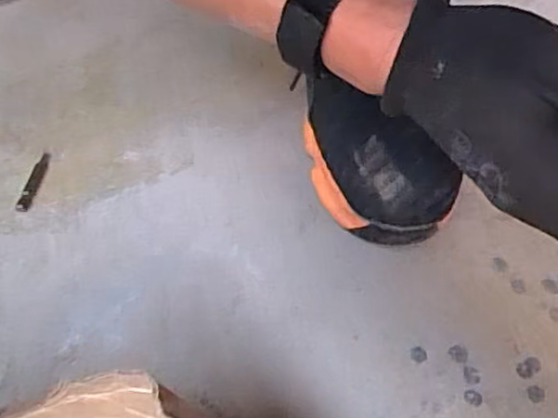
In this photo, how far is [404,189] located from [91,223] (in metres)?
0.195

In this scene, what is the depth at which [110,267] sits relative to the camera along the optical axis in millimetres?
382

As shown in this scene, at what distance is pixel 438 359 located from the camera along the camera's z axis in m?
0.338

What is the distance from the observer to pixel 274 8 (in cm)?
28.3

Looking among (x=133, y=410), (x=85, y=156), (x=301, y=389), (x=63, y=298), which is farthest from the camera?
(x=85, y=156)

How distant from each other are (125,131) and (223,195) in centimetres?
9.3

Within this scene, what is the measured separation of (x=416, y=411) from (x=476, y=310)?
71mm

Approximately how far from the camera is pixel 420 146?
36.0 centimetres

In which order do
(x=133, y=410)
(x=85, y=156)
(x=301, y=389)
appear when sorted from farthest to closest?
(x=85, y=156), (x=301, y=389), (x=133, y=410)

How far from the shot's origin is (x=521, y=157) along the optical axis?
240 millimetres

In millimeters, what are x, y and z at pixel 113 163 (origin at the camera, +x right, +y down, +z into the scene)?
(-111, -31, 435)

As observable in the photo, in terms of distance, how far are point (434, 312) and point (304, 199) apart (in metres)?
0.110

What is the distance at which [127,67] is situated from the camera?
0.500 meters

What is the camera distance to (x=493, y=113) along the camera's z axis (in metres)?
0.243

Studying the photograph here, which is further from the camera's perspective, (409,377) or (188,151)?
(188,151)

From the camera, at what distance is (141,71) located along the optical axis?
49.7cm

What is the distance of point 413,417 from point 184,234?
0.173 meters

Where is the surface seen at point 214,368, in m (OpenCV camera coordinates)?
(-0.033, 0.084, 0.338)

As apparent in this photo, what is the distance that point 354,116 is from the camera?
376 mm

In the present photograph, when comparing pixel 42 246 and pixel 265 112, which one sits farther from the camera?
pixel 265 112

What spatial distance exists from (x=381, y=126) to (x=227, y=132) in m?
0.131

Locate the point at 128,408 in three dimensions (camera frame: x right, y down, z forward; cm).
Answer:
(-5.8, 7.8, 25.3)

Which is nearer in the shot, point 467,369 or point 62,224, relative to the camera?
point 467,369
